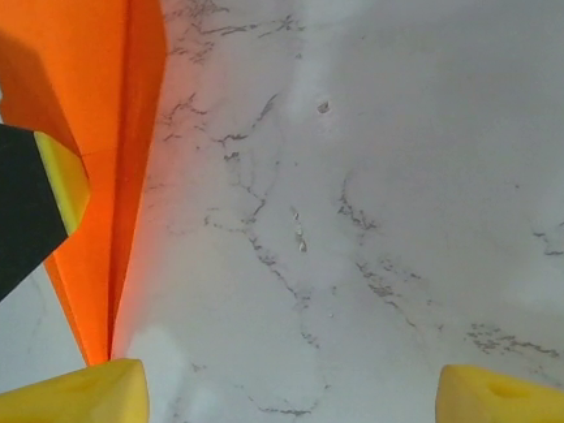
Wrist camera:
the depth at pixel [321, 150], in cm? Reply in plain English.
Pixel [321, 150] is at a depth of 16.1 centimeters.

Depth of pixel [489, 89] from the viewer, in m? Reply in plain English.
The estimated depth of pixel [489, 89] from the camera is 0.133 meters.

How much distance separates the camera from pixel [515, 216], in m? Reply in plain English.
Relative to the camera, pixel [515, 216] sits at a depth of 0.126 meters.

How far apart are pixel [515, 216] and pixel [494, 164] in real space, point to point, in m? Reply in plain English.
The segment joining pixel [515, 216] and pixel [494, 164] has a length of 0.014 meters.

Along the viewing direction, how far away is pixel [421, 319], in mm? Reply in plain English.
From the lens, pixel [421, 319] is about 137 millimeters away.

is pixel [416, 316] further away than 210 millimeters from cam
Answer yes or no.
no

